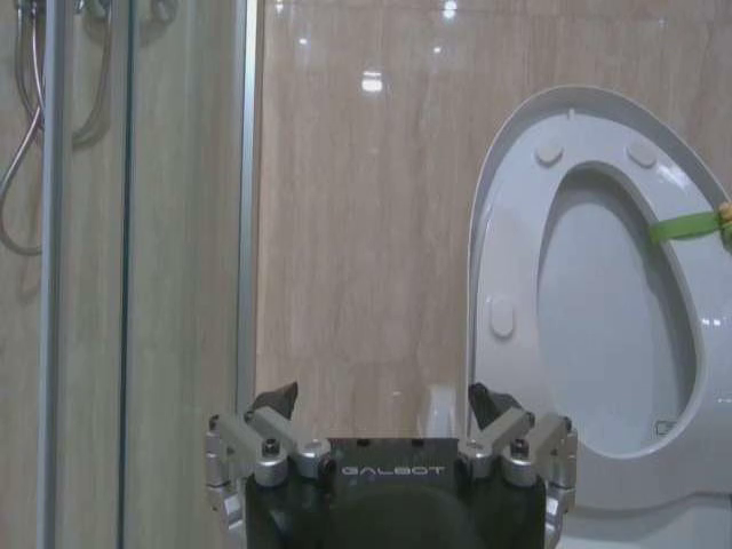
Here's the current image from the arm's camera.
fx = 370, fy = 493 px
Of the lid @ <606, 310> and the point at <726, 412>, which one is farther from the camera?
The lid @ <606, 310>.
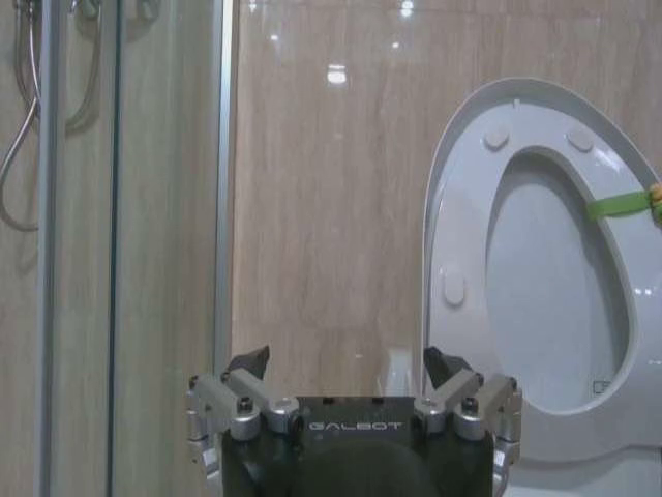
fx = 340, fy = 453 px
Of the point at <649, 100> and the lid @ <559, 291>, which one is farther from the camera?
The point at <649, 100>.
